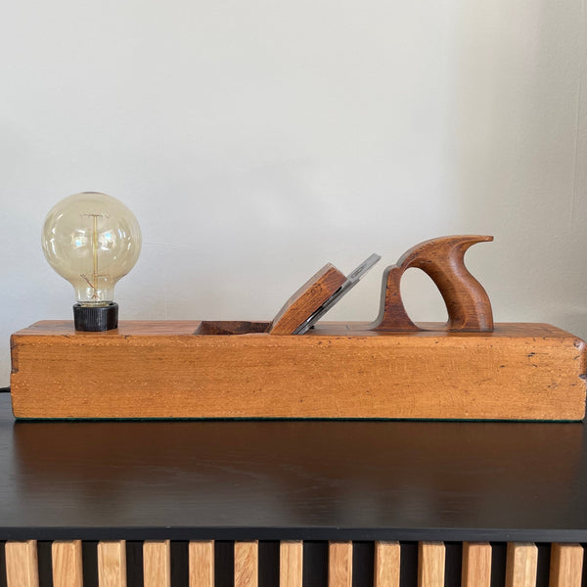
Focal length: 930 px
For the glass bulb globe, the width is nine centimetres.
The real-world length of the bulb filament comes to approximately eight centimetres.
